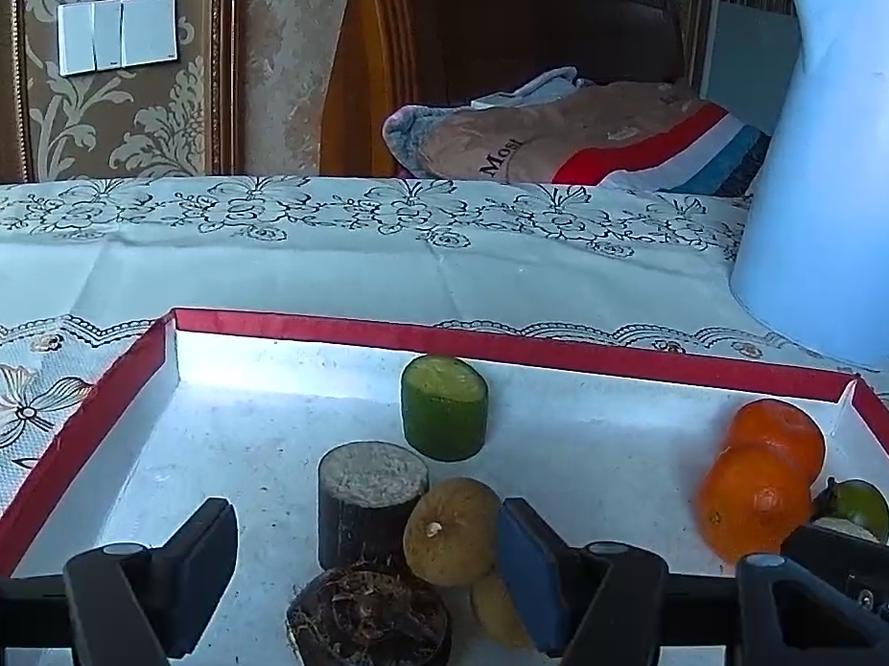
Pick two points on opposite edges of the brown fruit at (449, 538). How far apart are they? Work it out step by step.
Actual size ≈ 3.0 cm
Endpoints: (445, 587), (455, 478)
Size in pixels = √((455 - 445)² + (587 - 478)²) = 109 px
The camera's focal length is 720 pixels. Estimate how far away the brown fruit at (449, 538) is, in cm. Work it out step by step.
Distance = focal length · actual size / size in pixels = 720 · 3.0 / 109 = 19.8 cm
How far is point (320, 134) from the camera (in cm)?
124.3
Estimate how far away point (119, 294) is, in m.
0.379
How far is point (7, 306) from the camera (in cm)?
35.9
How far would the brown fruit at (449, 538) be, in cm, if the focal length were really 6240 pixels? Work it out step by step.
Distance = focal length · actual size / size in pixels = 6240 · 3.0 / 109 = 171.7 cm
